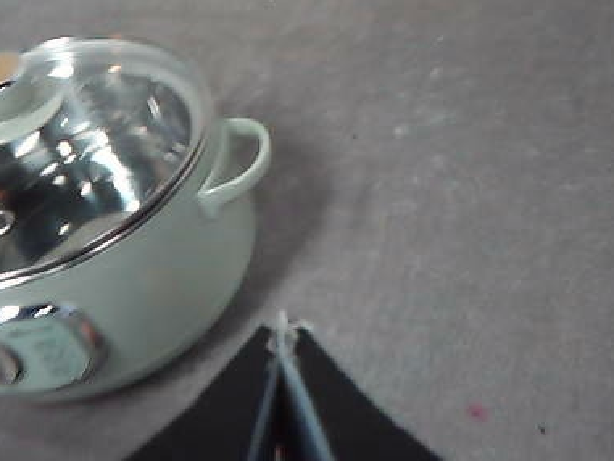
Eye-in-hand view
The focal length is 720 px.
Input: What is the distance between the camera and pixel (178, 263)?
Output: I'd estimate 42.8 cm.
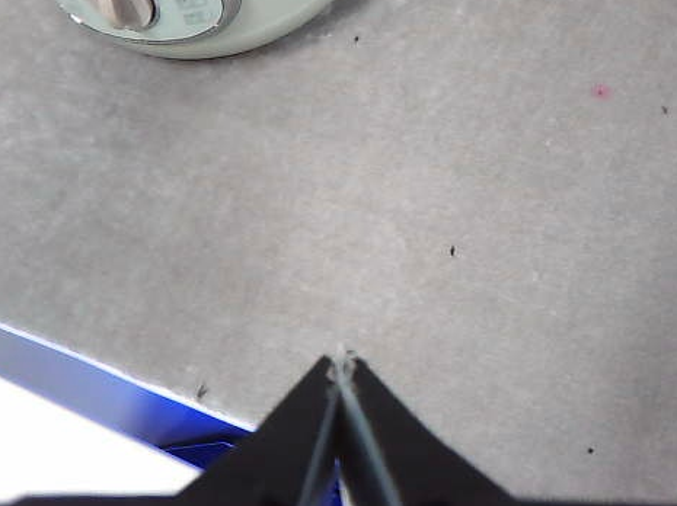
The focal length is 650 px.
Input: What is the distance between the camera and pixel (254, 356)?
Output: I'd estimate 37.0 cm.
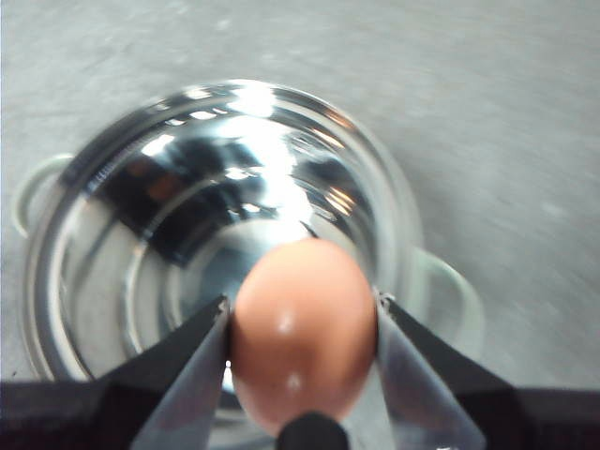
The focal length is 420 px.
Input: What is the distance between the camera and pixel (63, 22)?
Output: I'd estimate 53.6 cm.
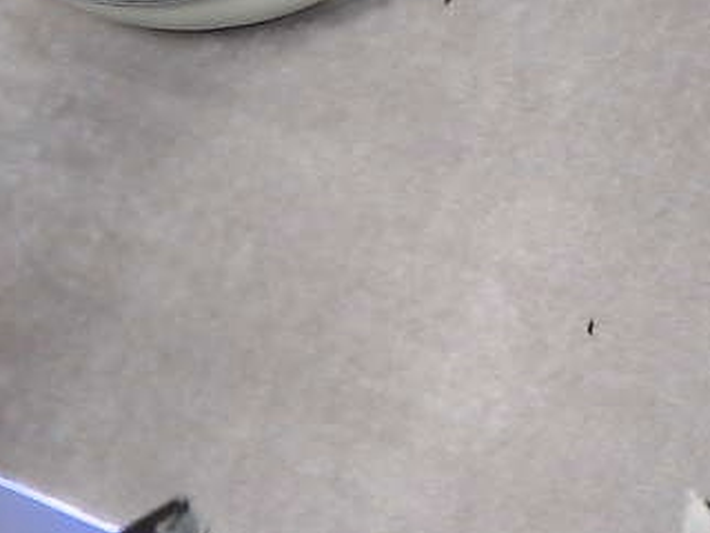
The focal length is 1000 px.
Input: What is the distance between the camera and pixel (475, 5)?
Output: I'd estimate 43.3 cm.
